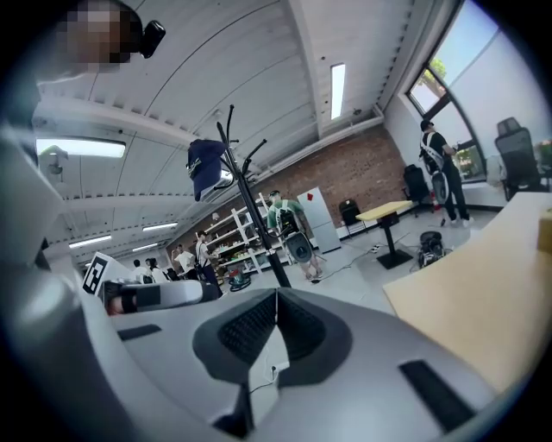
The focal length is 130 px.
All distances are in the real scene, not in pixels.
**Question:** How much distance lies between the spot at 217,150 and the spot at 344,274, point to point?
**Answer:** Roughly 2.08 m.

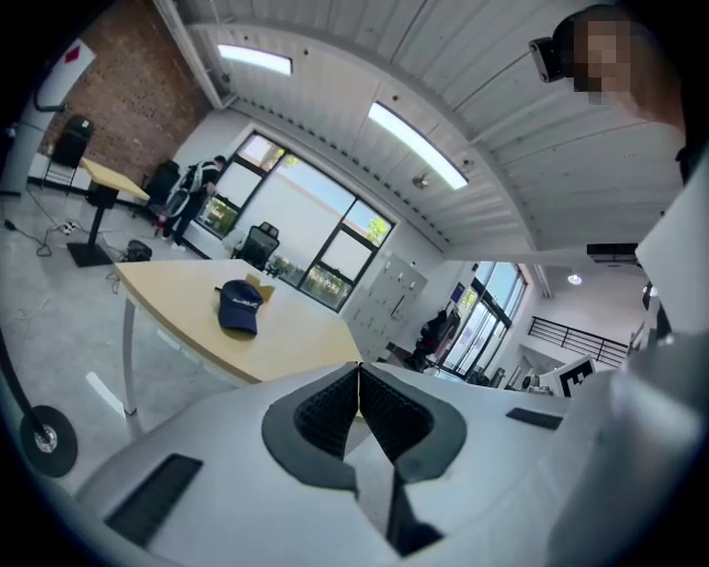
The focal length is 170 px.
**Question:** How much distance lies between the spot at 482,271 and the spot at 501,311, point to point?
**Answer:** Roughly 1.92 m.

